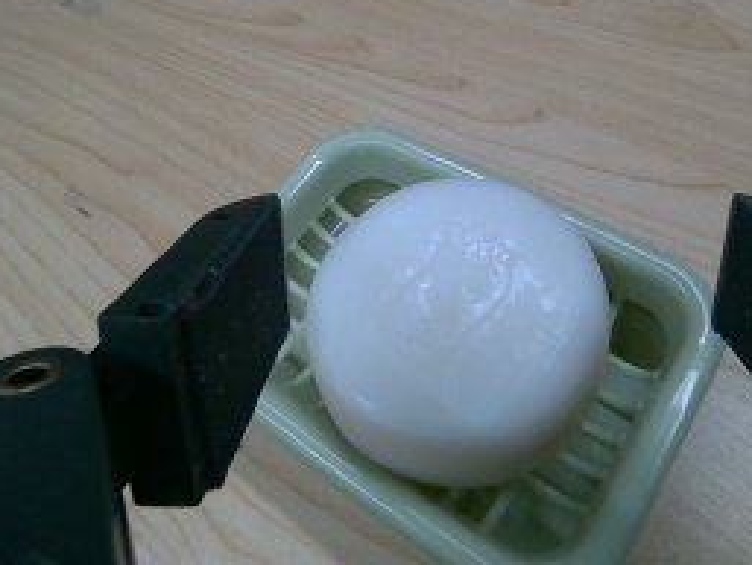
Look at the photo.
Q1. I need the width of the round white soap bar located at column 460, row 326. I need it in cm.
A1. Around 6.2 cm across.

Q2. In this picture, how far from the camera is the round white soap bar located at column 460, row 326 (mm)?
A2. Estimated at 128 mm.

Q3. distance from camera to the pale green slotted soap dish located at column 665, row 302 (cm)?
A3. Depth: 14.9 cm.

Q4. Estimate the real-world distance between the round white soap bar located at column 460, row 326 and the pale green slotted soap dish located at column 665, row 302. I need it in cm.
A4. Close to 5.3 cm.

